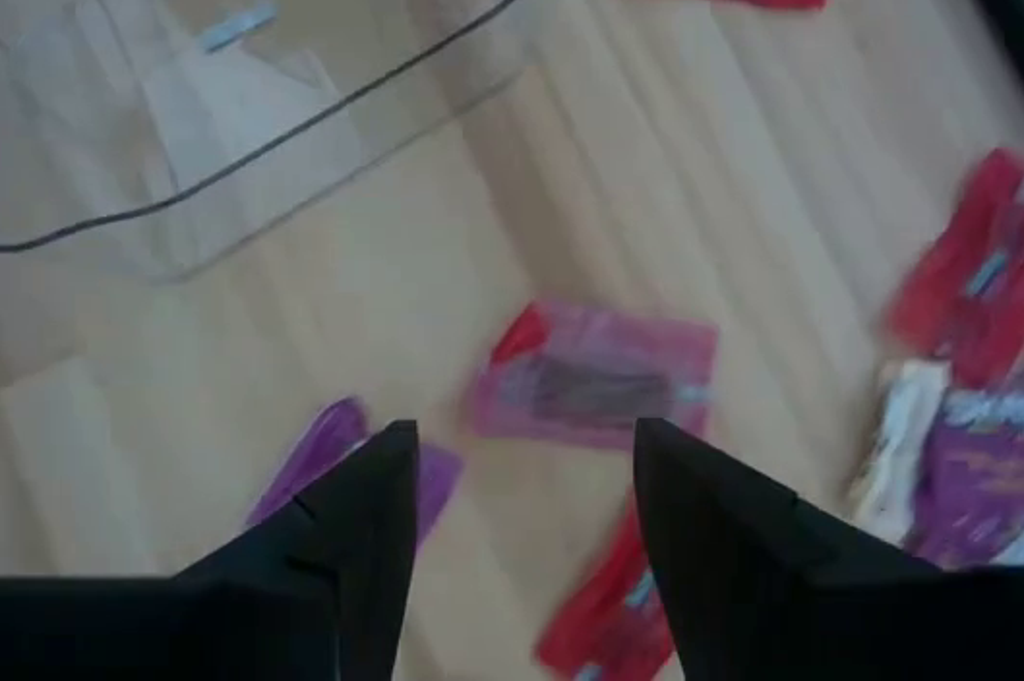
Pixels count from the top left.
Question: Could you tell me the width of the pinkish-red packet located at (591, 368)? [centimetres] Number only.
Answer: 6.3

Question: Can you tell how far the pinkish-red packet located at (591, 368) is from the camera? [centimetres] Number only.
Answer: 29.2

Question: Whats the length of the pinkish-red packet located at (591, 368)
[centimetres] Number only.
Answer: 10.5

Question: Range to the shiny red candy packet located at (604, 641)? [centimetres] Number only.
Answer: 27.7

